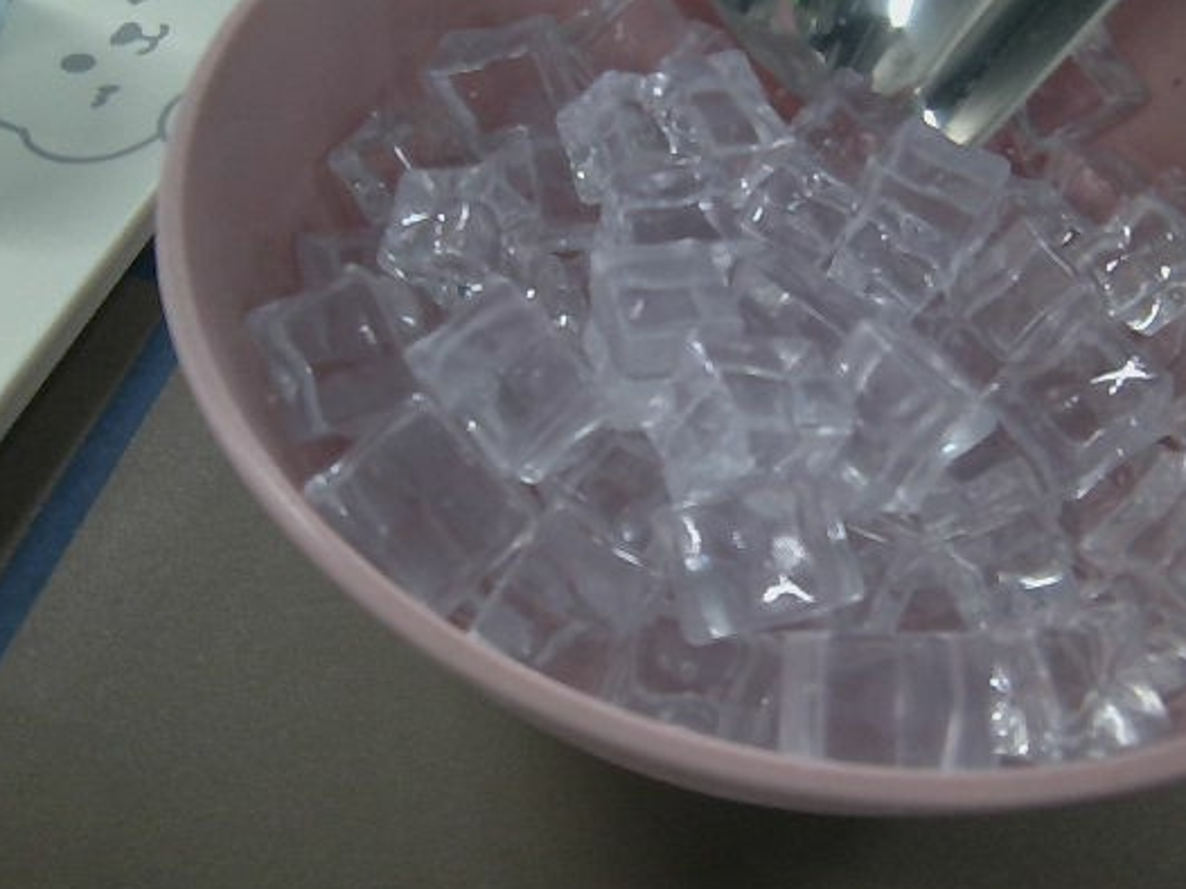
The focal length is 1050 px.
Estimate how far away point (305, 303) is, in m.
0.16
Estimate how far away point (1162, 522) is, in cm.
16.8
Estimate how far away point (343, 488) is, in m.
0.14
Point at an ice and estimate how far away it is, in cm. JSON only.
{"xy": [413, 495], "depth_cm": 14.8}
